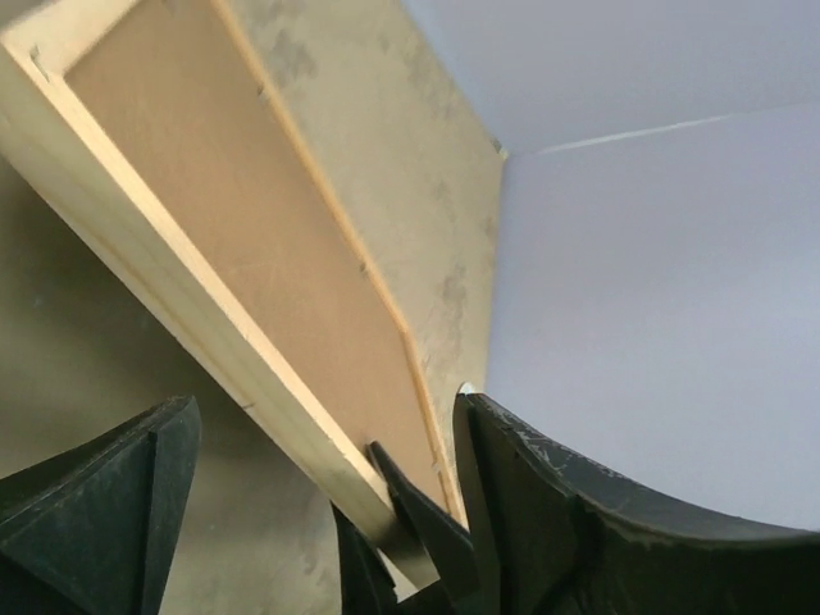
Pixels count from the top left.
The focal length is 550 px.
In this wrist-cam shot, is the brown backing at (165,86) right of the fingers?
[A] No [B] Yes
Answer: A
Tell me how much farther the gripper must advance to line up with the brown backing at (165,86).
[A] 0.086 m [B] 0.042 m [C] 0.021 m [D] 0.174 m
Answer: D
